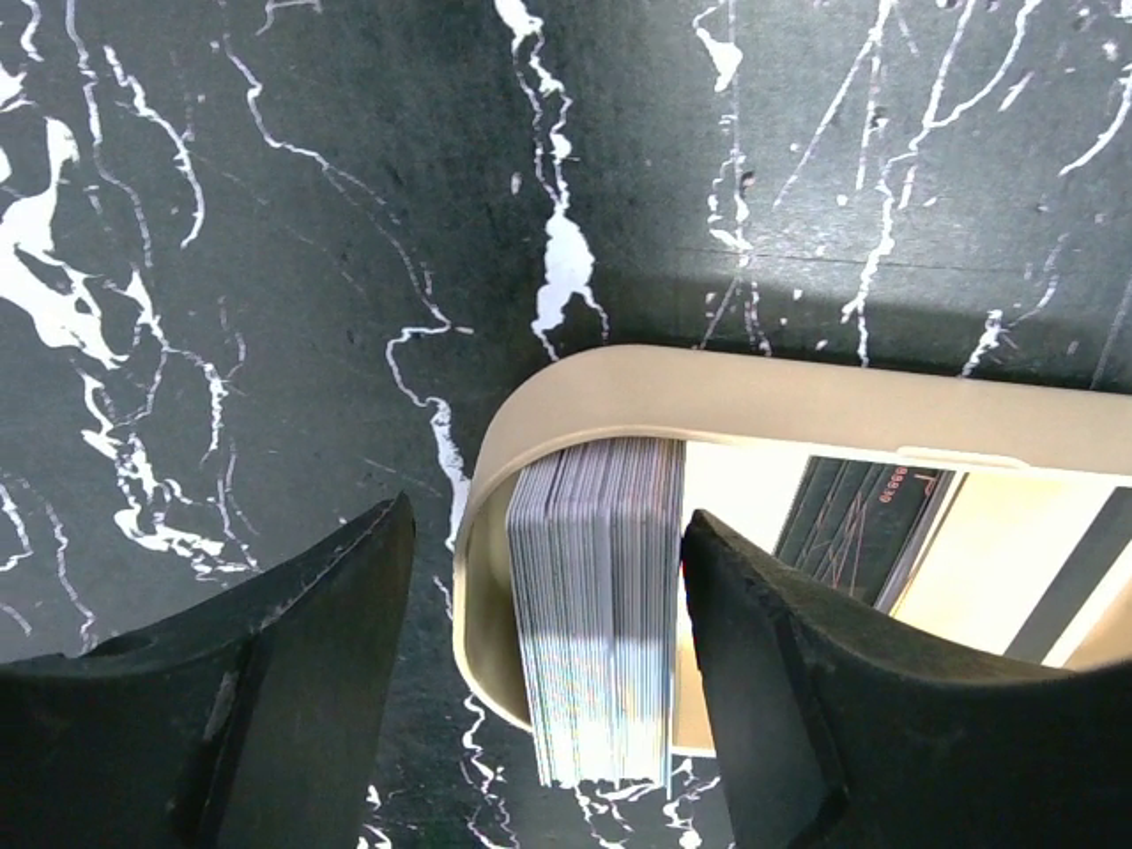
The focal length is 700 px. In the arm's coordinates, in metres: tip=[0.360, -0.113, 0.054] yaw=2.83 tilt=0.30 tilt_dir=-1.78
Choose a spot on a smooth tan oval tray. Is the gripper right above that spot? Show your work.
Smooth tan oval tray: at (634, 390)
Where the gripper would land: (544, 517)
Error right in the image ≈ 0.017 m
Error up in the image ≈ 0.029 m
Image right, in the arm's axes = (cos(yaw), sin(yaw)) = (cos(2.83), sin(2.83)) = (-0.952, 0.307)
Image up, in the arm's axes = (-sin(yaw), cos(yaw)) = (-0.307, -0.952)
Move = error right × image right + error up × image up = 0.017 × (-0.952, 0.307) + 0.029 × (-0.307, -0.952) = (-0.025, -0.022) m
Goal = tip + move = (0.360, -0.113) + (-0.025, -0.022) = (0.335, -0.135) m
Distance to move = √((-0.025)² + (-0.022)²) = 0.033 m
Lined up (within 0.02 m)? 0.033 ≥ 0.02, so no
